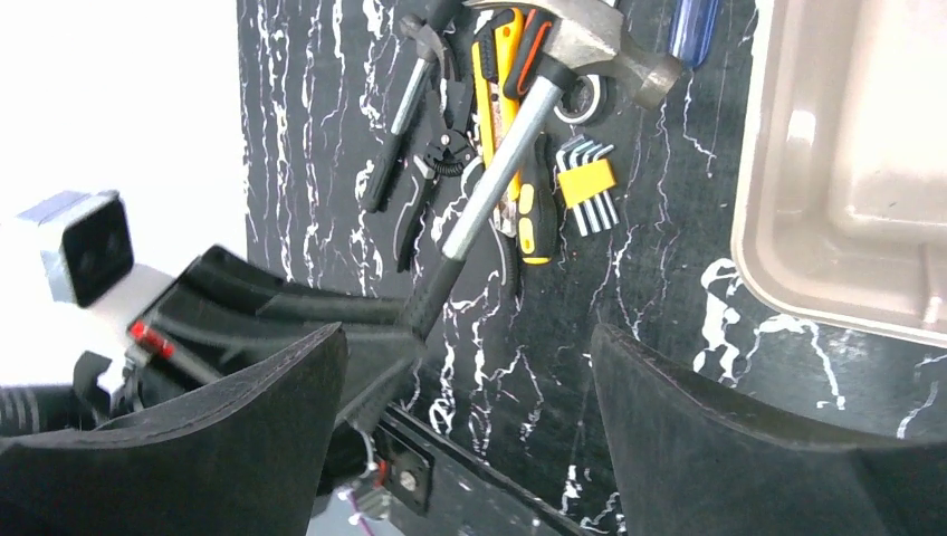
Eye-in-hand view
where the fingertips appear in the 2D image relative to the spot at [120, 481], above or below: above
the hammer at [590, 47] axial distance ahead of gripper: 3 inches
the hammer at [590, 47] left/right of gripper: right
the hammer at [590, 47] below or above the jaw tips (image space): above
